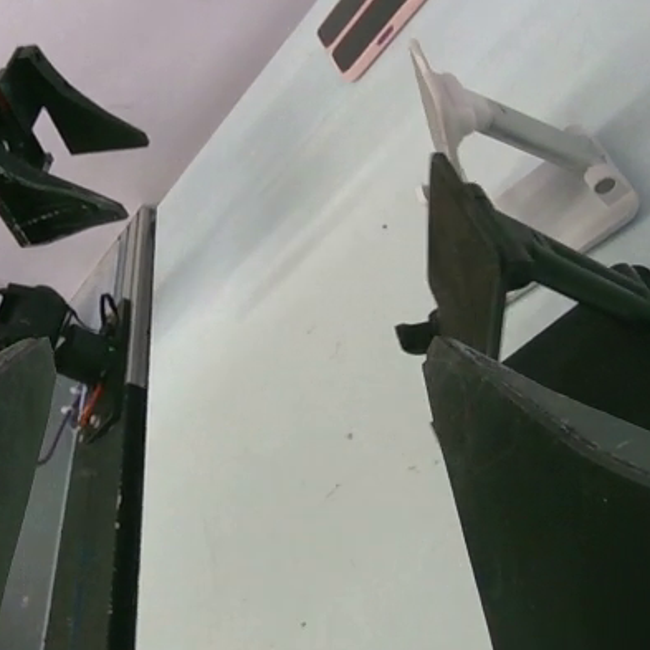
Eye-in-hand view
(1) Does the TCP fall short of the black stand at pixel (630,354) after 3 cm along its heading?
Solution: yep
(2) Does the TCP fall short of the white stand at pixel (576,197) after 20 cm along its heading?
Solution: nope
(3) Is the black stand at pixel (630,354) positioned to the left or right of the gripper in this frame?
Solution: right
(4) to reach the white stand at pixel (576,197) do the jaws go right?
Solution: yep
